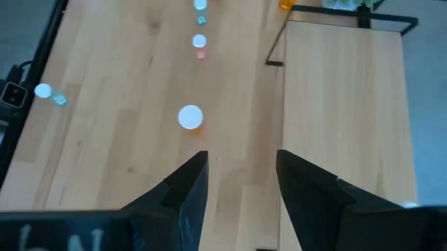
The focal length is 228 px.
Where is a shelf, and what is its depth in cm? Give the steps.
Pixel: (342, 105)
Endpoints: (284, 109), (408, 113)
Span in pixels = √((408 - 284)² + (113 - 109)²) = 124 px
Physical span ≈ 19.1 cm
Depth = focal length · physical span / span in pixels = 228 · 19.1 / 124 = 35.1 cm
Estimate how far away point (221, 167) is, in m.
0.47
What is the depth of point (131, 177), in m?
0.46
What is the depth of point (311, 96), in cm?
35.0
